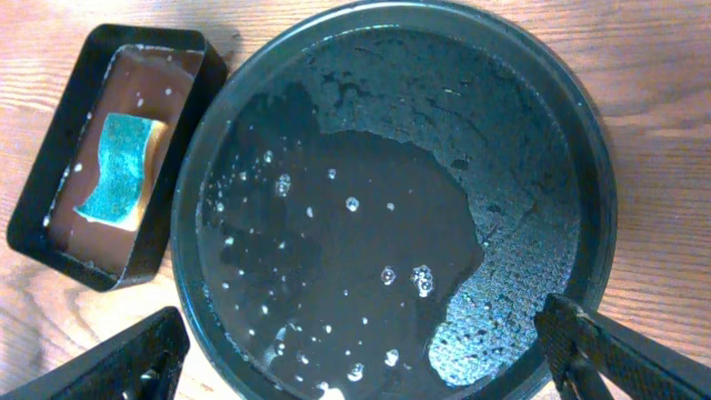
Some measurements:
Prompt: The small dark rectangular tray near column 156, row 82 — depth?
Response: The range from the camera to the small dark rectangular tray near column 156, row 82 is 40.5 cm.

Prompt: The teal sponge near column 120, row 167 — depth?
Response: The range from the camera to the teal sponge near column 120, row 167 is 36.7 cm.

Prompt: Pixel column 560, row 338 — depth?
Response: The range from the camera to pixel column 560, row 338 is 8.6 cm.

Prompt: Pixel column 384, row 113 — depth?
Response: The range from the camera to pixel column 384, row 113 is 30.7 cm.

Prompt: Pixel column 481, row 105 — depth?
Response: The range from the camera to pixel column 481, row 105 is 28.2 cm.

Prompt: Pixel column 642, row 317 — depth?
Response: The range from the camera to pixel column 642, row 317 is 22.6 cm.

